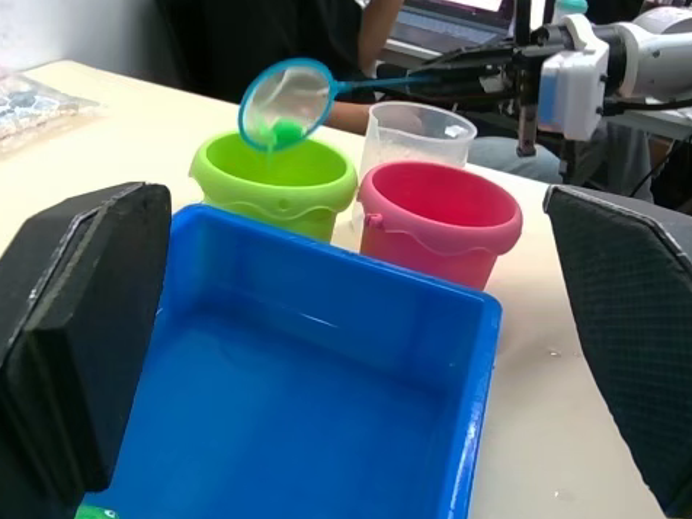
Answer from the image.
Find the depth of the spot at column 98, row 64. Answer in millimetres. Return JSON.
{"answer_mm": 857}
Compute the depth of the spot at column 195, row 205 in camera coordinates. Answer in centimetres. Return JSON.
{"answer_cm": 34}
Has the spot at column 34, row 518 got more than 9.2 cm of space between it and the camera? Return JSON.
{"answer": false}
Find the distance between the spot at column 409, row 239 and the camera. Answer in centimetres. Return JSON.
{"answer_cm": 36}
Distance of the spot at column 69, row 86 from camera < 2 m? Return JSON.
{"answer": true}
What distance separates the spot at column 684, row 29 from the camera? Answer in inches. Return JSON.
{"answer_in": 15}
